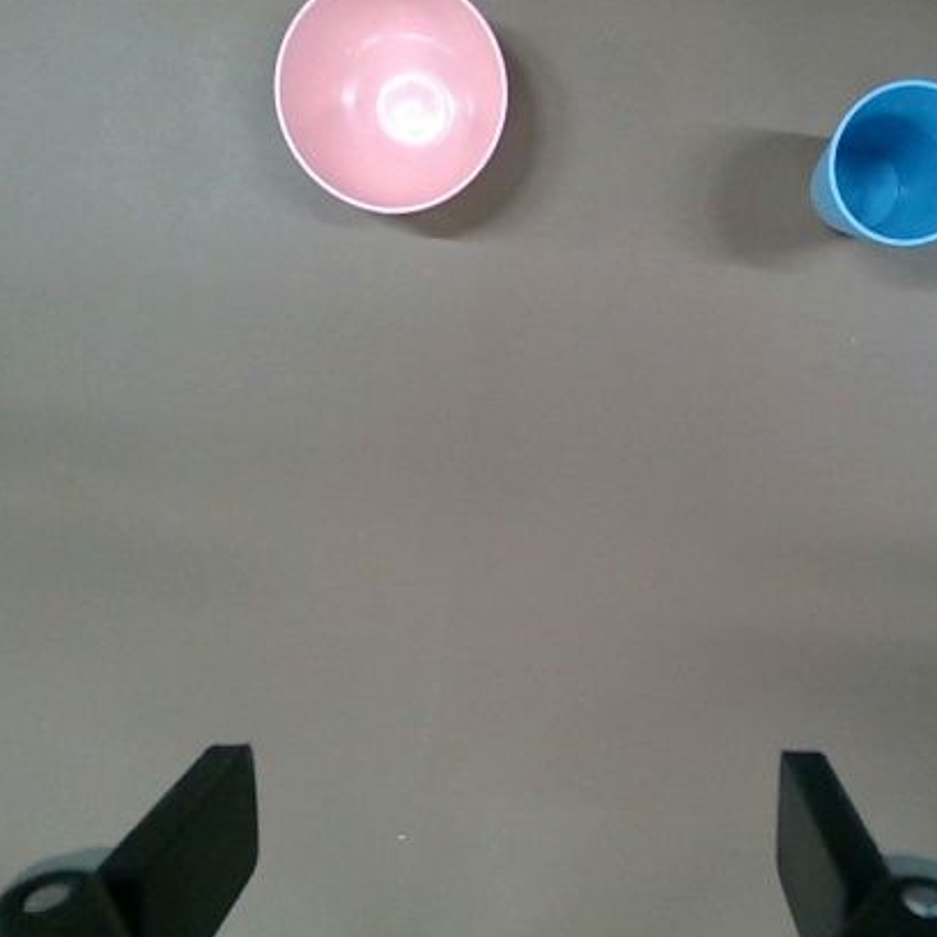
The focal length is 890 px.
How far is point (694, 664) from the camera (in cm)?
61.9
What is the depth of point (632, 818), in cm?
64.1
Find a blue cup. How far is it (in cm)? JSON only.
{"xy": [903, 168], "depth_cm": 54.7}
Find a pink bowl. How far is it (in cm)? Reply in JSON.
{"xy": [391, 76], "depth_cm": 54.6}
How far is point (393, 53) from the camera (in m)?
0.54
